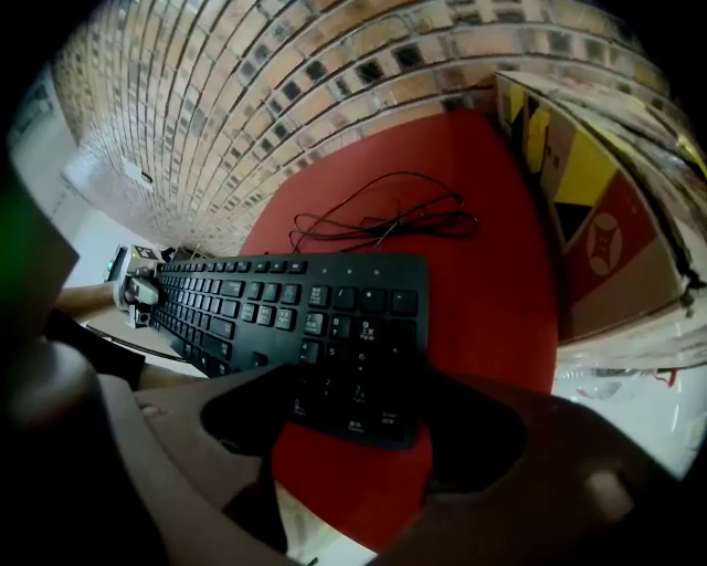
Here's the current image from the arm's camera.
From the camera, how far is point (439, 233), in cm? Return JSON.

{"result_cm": 13.4}

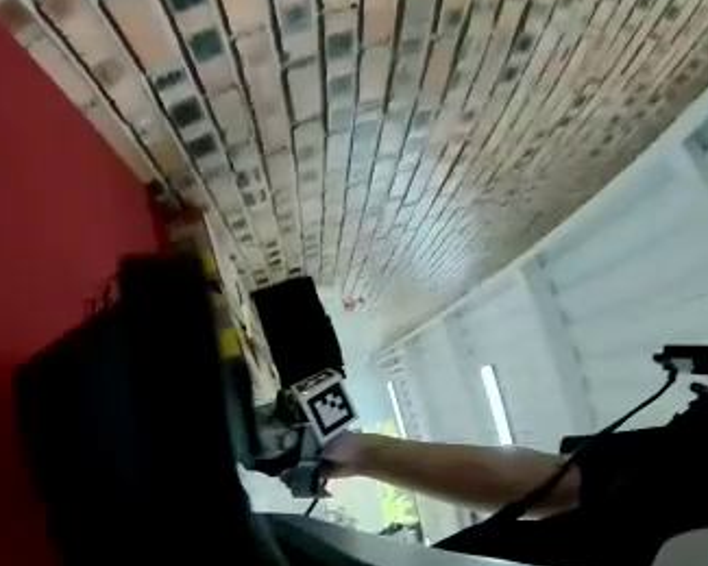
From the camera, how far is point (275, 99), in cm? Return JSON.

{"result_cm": 51.1}

